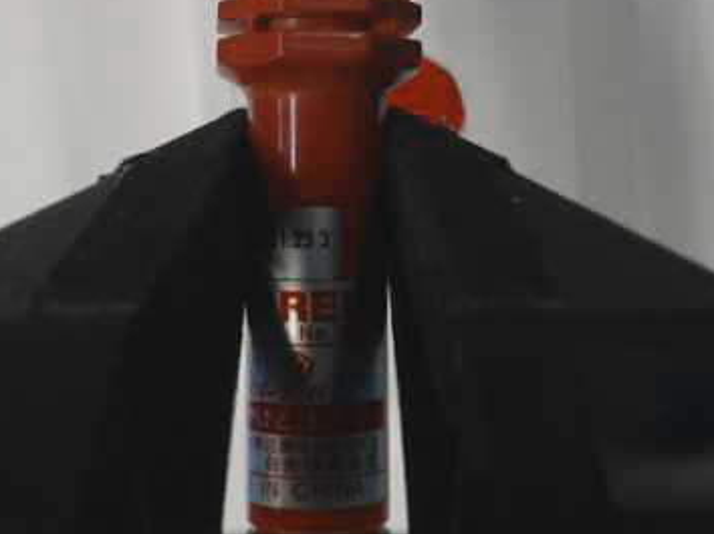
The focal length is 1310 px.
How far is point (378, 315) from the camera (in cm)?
14.6
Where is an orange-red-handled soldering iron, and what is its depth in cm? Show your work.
Position in the image: (317, 3)
Edge pixels: (220, 67), (414, 67)
Size in pixels = 414 − 220 = 194 px
Physical size ≈ 2.2 cm
Depth = focal length × physical size / size in pixels = 1310 × 2.2 / 194 = 14.9 cm
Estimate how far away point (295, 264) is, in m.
0.144
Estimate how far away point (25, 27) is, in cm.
22.1
